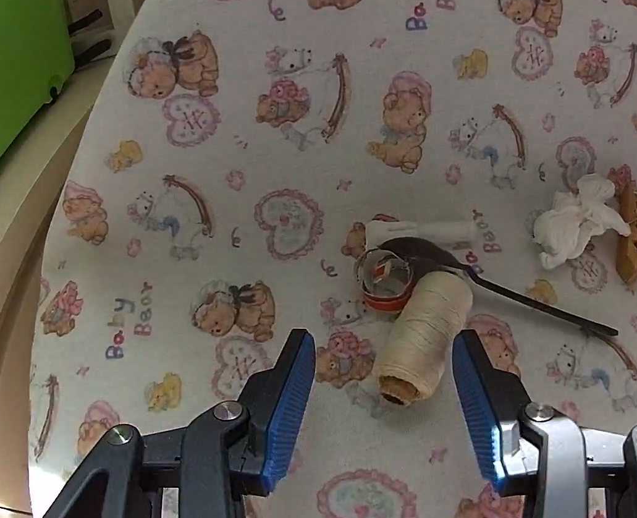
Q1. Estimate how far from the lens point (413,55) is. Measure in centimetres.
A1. ~15.1 centimetres

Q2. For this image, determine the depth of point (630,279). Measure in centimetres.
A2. ~14.5 centimetres

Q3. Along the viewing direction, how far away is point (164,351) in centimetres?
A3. ~15.2 centimetres

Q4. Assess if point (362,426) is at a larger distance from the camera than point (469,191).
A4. no

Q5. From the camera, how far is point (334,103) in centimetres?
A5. ~16.2 centimetres

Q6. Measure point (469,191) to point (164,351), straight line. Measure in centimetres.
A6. ~16.7 centimetres

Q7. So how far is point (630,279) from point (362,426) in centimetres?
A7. ~15.2 centimetres

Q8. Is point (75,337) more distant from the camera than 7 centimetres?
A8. yes

